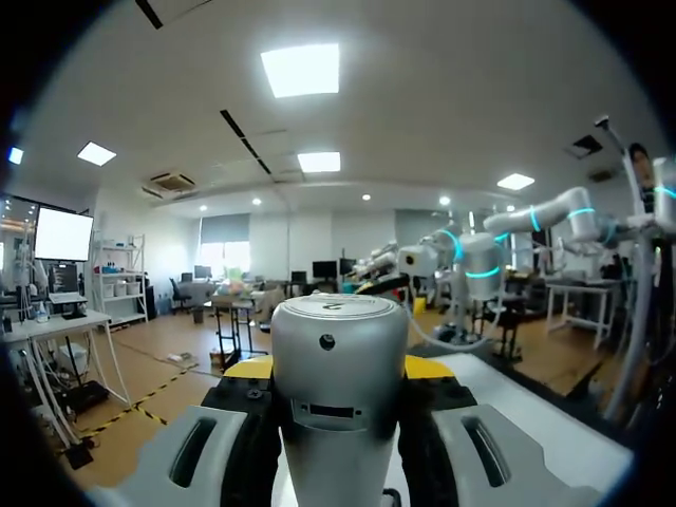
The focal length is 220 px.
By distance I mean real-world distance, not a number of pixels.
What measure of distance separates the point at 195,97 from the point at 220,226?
4.026 meters

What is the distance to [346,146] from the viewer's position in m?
2.695

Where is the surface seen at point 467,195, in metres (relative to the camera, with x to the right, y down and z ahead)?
(2.714, -1.430, 4.213)

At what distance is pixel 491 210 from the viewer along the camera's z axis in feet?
15.282

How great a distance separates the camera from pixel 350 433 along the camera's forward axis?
6.4cm

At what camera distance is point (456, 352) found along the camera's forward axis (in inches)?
25.71

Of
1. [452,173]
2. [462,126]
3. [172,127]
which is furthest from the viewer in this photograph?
[452,173]

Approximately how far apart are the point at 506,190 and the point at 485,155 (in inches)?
79.44

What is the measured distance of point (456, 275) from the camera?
7.131 feet

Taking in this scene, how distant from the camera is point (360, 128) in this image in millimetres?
2273

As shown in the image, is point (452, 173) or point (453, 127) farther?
point (452, 173)

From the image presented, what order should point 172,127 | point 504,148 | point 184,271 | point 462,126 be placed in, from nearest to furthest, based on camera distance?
point 172,127, point 462,126, point 504,148, point 184,271

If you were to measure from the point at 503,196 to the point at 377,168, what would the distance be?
3087 mm

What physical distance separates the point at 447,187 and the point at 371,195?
1581 millimetres

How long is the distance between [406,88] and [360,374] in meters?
2.272

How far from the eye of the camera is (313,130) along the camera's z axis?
7.509 ft

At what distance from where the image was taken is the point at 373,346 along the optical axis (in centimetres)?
6.7

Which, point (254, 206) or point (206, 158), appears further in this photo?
point (254, 206)

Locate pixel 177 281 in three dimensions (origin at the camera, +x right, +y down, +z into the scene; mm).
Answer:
(-4159, 509, 4508)

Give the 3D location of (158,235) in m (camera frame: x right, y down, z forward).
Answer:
(-4.265, -0.609, 3.862)

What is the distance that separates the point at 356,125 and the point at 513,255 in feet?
15.505

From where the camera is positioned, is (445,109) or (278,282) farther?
(278,282)

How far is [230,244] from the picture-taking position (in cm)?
493.2
